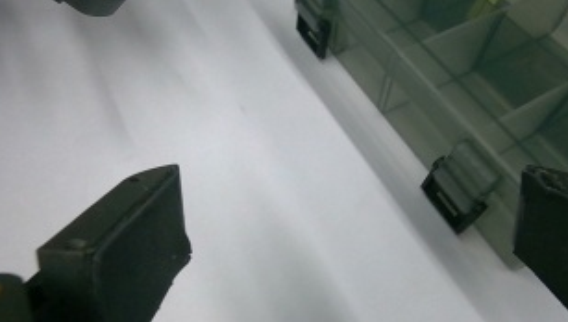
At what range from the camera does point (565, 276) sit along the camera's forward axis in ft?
0.249

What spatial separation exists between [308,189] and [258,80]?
0.235 ft

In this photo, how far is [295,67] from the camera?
0.738ft

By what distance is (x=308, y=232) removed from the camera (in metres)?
0.175

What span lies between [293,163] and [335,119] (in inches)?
1.34

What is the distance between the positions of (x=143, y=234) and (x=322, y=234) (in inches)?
4.23

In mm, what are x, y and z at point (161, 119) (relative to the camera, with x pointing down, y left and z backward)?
(-21, 62, -210)

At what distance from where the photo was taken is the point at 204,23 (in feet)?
0.808

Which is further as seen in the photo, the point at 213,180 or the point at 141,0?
the point at 141,0

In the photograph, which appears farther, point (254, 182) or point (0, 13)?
point (0, 13)

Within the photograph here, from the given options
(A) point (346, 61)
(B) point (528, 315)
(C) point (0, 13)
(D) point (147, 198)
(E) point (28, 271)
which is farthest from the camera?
(C) point (0, 13)

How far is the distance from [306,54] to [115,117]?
0.107 metres

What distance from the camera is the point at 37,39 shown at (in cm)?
24.3

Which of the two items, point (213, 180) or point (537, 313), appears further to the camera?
point (213, 180)

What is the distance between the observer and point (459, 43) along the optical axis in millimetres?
187

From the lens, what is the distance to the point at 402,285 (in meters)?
0.161

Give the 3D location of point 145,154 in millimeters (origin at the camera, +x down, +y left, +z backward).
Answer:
(-3, 66, -199)

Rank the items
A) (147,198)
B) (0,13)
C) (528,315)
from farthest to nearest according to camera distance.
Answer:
(0,13) → (528,315) → (147,198)

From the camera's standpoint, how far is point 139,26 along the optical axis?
0.808 feet

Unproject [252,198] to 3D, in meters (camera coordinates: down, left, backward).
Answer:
(0.017, 0.014, -0.184)

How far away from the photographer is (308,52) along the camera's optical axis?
231 mm

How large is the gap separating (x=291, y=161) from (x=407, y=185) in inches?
2.21

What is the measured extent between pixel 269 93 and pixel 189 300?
110 millimetres
